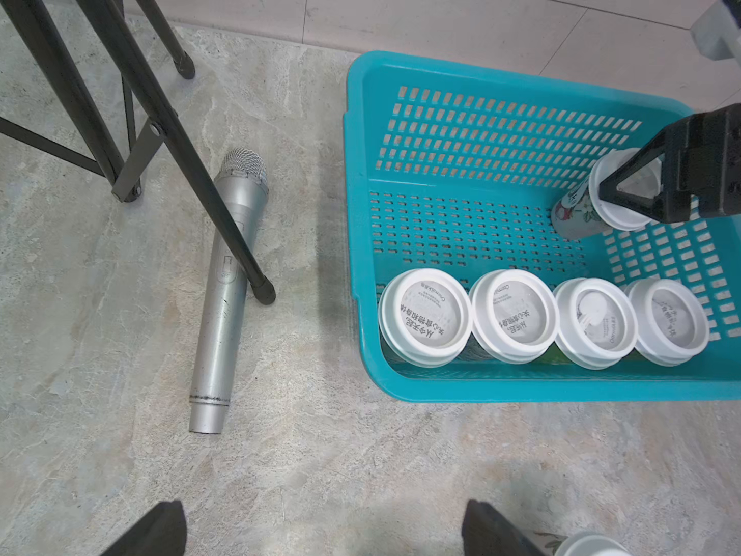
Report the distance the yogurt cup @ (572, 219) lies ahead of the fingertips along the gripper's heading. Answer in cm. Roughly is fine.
The approach-axis offset between the TCP and the yogurt cup @ (572, 219) is 31cm.
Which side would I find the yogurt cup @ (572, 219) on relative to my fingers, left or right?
Aligning the TCP with the yogurt cup @ (572, 219) requires a shift to the right.
